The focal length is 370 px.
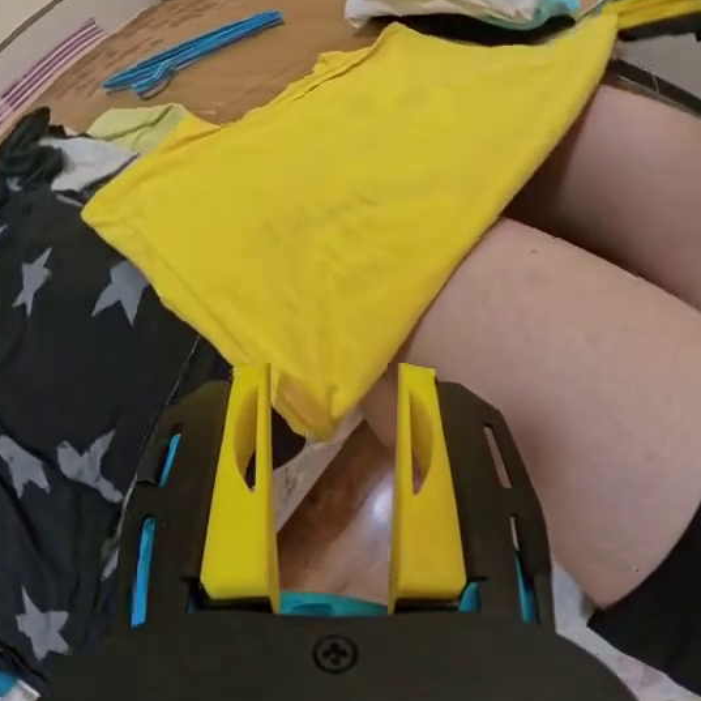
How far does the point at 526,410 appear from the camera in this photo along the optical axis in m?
0.167

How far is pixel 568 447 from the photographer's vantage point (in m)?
0.155

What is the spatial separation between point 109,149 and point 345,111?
0.369 m

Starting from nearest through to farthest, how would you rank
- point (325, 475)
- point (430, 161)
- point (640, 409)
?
1. point (640, 409)
2. point (430, 161)
3. point (325, 475)

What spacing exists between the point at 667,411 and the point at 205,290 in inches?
11.19

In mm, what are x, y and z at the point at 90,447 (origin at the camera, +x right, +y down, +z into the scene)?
(-211, 75, 247)

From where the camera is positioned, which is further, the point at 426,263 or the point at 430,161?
the point at 430,161

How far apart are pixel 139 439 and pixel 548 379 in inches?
10.93

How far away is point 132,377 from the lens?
0.262 metres

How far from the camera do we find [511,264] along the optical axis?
7.49 inches

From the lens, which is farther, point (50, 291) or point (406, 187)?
point (50, 291)

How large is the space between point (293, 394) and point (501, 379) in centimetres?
11.6

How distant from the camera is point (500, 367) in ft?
0.579

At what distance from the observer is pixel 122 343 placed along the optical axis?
272 millimetres

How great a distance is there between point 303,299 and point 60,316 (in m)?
0.262

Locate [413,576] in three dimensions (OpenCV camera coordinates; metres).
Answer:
(0.012, 0.043, 0.061)

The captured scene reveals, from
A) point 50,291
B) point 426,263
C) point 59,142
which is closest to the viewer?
point 426,263

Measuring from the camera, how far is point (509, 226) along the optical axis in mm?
213

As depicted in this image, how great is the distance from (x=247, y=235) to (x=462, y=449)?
0.754 feet

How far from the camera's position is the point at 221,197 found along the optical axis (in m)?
0.288

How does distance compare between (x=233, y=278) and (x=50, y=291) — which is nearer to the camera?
(x=233, y=278)

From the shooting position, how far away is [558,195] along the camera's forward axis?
0.294 metres

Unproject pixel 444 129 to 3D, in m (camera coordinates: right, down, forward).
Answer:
(0.075, -0.177, 0.260)
